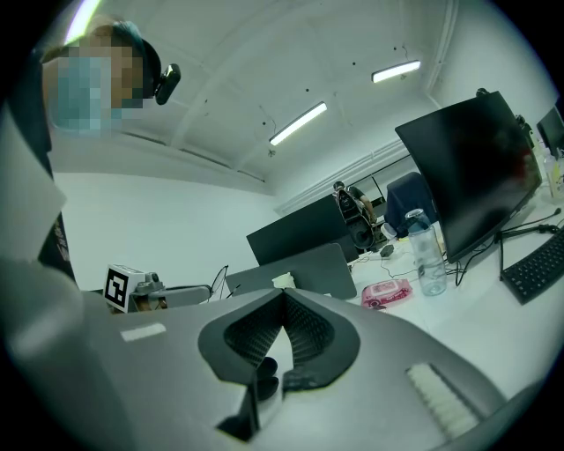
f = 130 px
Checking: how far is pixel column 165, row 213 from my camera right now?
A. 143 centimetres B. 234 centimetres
A.
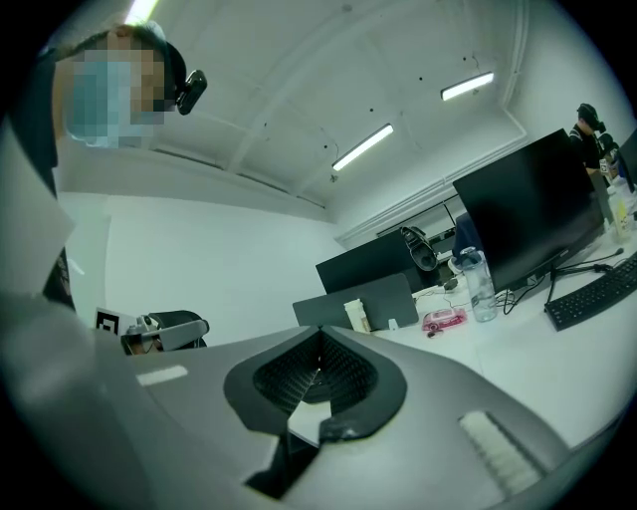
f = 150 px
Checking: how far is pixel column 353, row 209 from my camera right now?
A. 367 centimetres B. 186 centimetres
A.
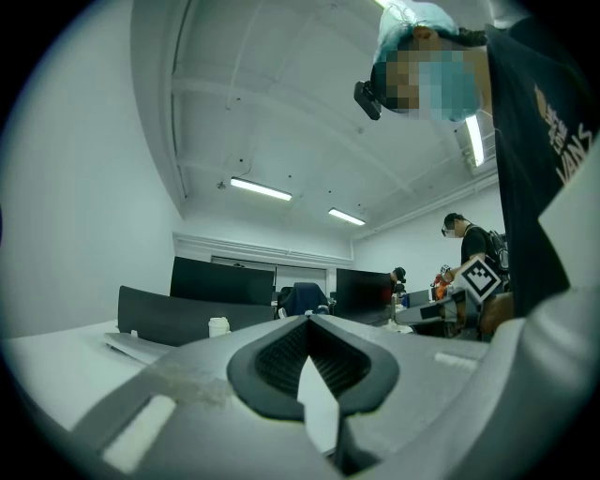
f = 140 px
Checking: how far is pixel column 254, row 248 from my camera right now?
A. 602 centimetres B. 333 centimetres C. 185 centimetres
B.
